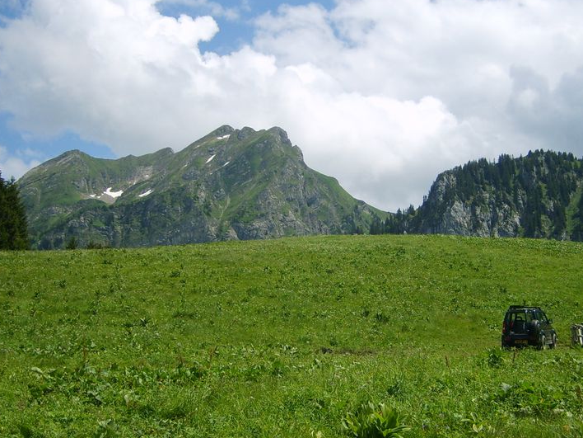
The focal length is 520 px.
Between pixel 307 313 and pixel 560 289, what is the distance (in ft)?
72.6

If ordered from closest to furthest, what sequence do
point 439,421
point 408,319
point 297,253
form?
point 439,421 → point 408,319 → point 297,253

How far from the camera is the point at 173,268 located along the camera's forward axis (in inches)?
1765

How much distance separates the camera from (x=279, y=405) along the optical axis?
12.2 m

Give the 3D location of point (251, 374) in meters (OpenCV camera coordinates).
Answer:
(-1.16, 4.68, 15.85)

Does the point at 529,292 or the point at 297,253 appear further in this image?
the point at 297,253

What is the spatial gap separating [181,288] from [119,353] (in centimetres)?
1699

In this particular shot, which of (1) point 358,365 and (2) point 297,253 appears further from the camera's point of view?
(2) point 297,253

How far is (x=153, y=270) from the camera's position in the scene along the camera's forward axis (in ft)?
145

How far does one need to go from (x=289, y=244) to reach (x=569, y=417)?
4907cm

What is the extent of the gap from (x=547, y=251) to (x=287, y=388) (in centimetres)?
5142

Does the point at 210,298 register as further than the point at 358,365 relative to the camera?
Yes

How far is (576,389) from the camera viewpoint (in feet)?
36.4

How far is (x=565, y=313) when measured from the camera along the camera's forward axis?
35883 millimetres

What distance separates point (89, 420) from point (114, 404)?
1323 mm

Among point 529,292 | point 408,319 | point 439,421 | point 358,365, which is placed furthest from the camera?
point 529,292

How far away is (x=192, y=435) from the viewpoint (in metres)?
10.2

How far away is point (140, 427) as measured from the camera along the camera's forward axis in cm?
1094

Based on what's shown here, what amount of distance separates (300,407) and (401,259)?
38880mm

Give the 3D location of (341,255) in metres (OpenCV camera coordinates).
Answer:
(5.02, 3.63, 51.43)

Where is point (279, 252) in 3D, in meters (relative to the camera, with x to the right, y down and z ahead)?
(-1.08, 3.38, 52.06)

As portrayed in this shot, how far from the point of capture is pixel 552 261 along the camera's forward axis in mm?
51116

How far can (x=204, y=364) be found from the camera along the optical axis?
17.6 metres
